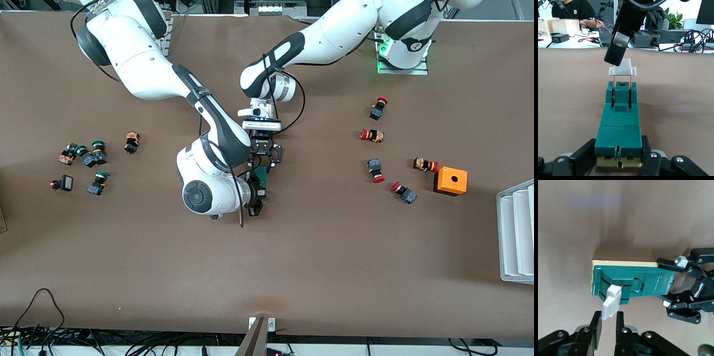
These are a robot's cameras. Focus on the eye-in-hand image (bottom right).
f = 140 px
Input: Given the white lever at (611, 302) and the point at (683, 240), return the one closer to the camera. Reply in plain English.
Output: The white lever at (611, 302) and the point at (683, 240) differ in depth, and the closer of them is the white lever at (611, 302).
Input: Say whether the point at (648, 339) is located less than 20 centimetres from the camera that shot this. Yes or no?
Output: yes
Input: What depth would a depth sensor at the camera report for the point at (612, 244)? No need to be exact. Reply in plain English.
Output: The point at (612, 244) has a depth from the camera of 19 centimetres.
